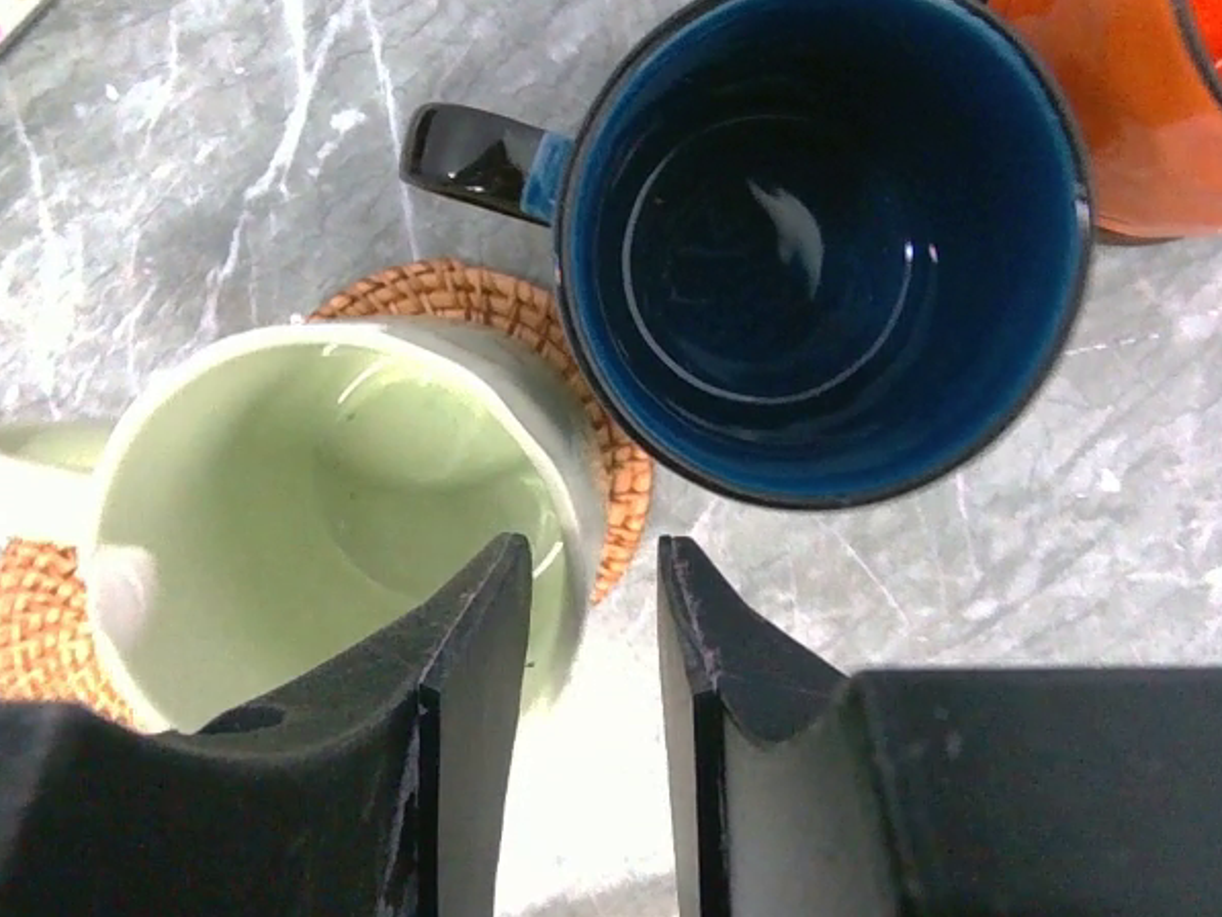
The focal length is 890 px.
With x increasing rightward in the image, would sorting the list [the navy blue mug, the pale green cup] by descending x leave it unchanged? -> yes
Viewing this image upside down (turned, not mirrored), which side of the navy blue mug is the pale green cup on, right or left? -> right
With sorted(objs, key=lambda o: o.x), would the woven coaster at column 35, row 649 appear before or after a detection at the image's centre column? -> before
